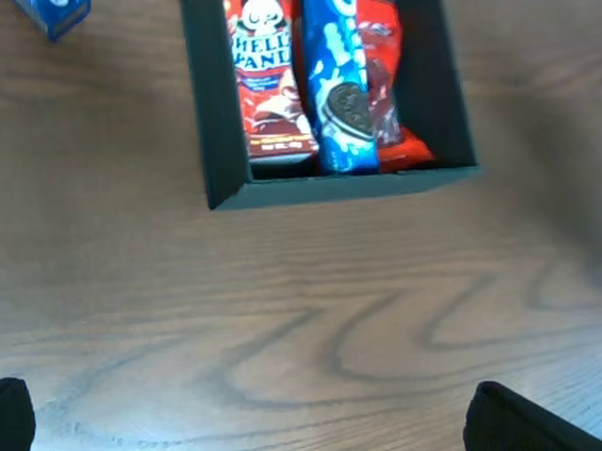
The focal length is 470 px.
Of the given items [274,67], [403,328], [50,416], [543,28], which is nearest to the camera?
[50,416]

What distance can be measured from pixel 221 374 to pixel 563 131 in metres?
0.470

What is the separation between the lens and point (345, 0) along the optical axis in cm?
35.3

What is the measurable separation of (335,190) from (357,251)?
7.6cm

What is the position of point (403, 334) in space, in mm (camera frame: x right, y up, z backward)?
(89, -95, -422)

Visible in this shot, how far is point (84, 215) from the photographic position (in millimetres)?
318

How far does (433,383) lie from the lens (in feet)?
1.399

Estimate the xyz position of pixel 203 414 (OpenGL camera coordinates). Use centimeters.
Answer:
(-7.1, -13.7, -33.2)

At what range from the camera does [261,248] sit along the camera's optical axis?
375mm

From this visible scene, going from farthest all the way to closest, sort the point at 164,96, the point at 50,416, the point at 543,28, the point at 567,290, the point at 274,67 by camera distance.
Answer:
the point at 543,28, the point at 567,290, the point at 164,96, the point at 274,67, the point at 50,416

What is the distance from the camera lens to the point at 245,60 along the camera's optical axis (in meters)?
0.334

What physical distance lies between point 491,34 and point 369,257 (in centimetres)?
30.3

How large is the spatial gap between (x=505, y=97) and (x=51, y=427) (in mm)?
527

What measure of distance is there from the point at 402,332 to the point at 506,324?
124 mm

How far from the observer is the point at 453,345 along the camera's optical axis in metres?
0.444

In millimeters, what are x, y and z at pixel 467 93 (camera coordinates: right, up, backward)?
(169, 135, -510)

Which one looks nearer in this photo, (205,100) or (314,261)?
(205,100)

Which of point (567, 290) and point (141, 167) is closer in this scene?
point (141, 167)

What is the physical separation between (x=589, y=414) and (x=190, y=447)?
1.355 feet

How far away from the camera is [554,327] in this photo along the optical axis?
506 mm

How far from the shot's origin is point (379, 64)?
1.302 ft

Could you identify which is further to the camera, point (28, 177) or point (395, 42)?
point (395, 42)

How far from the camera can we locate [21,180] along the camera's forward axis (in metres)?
0.303
